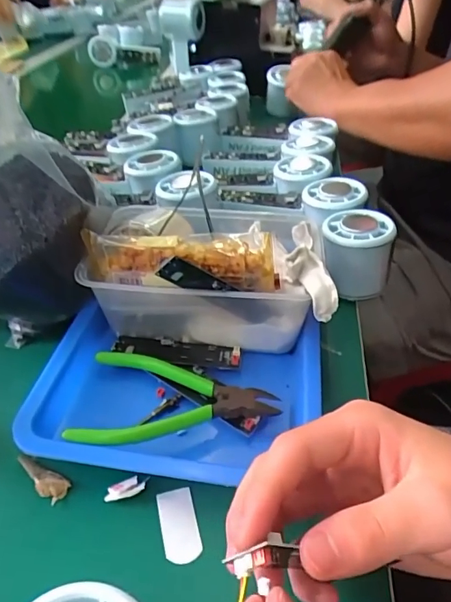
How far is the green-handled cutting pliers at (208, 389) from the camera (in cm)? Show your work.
Opposite edges: (62, 437), (278, 399)
True size across the view ≈ 13.5 cm
Apparent size = sqrt((278 - 62)^2 + (437 - 399)^2) = 219 px
Focal length ≈ 470 px
Distance from the camera = focal length * true size / apparent size = 470 * 13.5 / 219 = 29.0 cm
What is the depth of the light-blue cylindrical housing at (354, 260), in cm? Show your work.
Opposite edges: (359, 209), (359, 300)
True size across the view ≈ 7.6 cm
Apparent size = 300 - 209 = 91 px
Distance from the camera = focal length * true size / apparent size = 470 * 7.6 / 91 = 39.3 cm
